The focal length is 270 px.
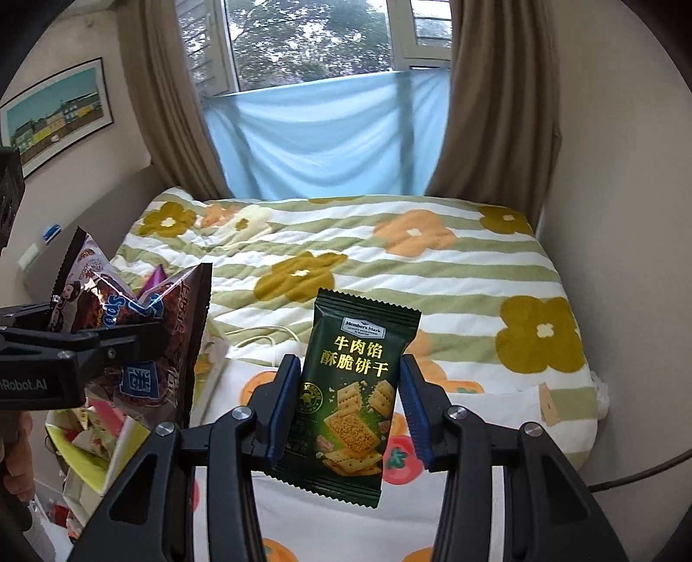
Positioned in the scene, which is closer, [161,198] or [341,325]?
[341,325]

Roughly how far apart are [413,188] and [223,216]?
0.938 metres

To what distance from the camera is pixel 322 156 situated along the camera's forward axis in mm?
1210

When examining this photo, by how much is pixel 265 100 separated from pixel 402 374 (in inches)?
56.55

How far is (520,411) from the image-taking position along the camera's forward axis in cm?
24.3

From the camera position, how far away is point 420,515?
19.2 centimetres

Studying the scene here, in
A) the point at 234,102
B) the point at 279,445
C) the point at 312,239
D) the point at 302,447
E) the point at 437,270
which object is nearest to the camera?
the point at 279,445

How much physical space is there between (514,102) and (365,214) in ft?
2.659

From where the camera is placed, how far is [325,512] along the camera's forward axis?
207 millimetres

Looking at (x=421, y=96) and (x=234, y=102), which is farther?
(x=234, y=102)

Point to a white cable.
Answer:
(263, 336)

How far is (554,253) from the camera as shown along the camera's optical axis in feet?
2.622

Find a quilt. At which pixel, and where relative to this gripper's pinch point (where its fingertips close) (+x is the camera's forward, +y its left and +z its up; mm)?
(389,268), offset (608, -123, 112)

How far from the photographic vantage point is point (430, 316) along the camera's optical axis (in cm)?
60.3

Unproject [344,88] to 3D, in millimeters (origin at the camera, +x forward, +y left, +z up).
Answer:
(958, 6, 955)

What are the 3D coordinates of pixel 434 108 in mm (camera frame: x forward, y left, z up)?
(939, -404, 848)

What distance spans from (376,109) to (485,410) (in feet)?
4.075

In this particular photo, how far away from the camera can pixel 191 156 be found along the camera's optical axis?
1.126 meters

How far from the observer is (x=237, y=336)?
62.9 centimetres

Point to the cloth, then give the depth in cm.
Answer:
[411,515], 19.4 cm
